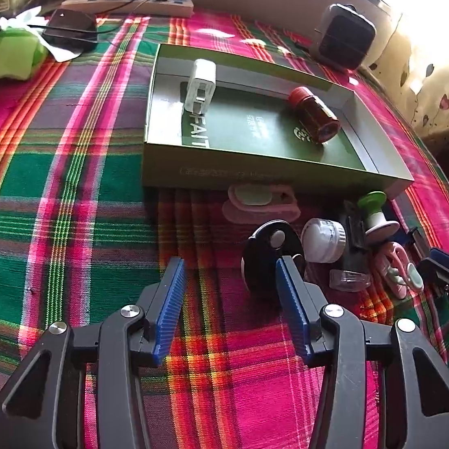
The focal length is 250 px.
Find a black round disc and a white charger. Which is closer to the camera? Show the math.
Black round disc: at (270, 255), depth ~ 12.2 cm
White charger: at (200, 89), depth ~ 18.2 cm
Compare the depths: 12.2 < 18.2
Closer to the camera: black round disc
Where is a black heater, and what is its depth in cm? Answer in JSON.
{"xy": [346, 36], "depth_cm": 37.0}
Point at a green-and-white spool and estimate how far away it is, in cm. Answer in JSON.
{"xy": [377, 216], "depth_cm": 16.6}
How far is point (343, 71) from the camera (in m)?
0.435
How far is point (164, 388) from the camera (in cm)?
9.0
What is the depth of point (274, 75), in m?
0.246
